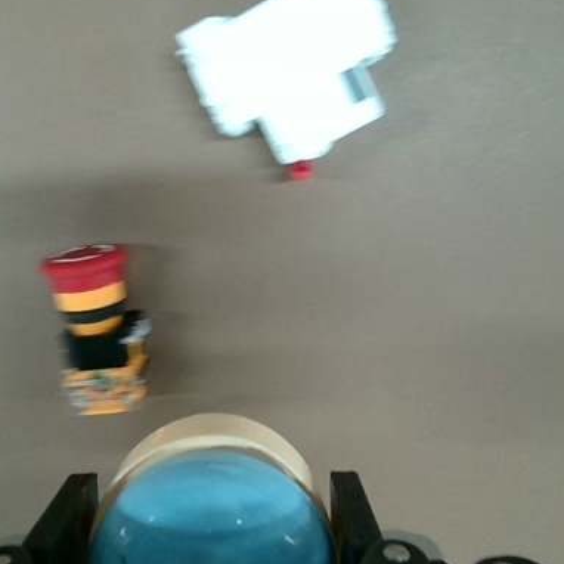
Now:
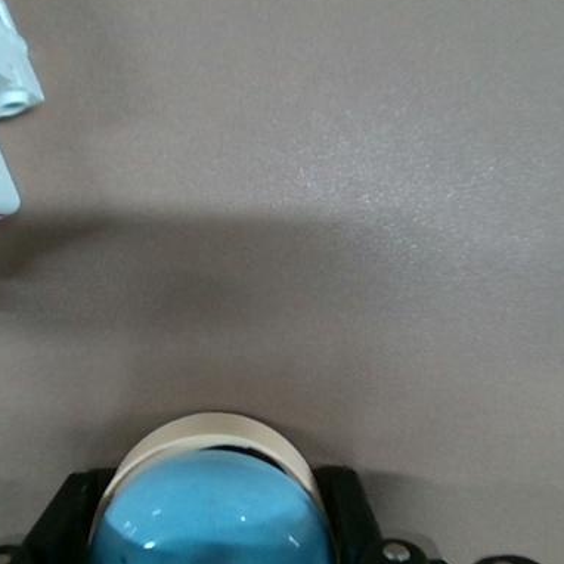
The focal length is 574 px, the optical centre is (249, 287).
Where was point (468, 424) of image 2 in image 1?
out of view
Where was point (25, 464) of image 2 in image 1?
[375, 264]
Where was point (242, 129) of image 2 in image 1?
[494, 61]
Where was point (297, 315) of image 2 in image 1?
[527, 164]
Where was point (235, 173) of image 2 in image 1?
[491, 87]
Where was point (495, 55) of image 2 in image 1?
out of view
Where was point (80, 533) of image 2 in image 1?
on the gripper
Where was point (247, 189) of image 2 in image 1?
[497, 95]
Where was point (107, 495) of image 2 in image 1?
on the gripper
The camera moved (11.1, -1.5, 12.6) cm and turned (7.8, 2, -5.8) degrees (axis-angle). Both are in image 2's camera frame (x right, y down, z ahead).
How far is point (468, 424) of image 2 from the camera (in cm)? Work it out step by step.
Match in image 1: out of view, so can't triangulate
Depth ≈ 14.9 cm
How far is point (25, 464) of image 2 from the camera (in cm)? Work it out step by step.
Match in image 1: (375, 264)
Lens distortion: small
With the camera's turn undone = (375, 264) rotated by (-7.8, -2, 5.8) degrees = (352, 354)
Disparity in x = 352 - 25 = 327 px
Pixels from centre = 352 - 249 = 103 px
Depth = (focal length × move right - pixels from centre × move ahead) / disparity = (574 × 11.1 - 103 × 12.6) / 327 = (6371.4 - 1297.8) / 327 = 5073.6 / 327 = 15.5 cm
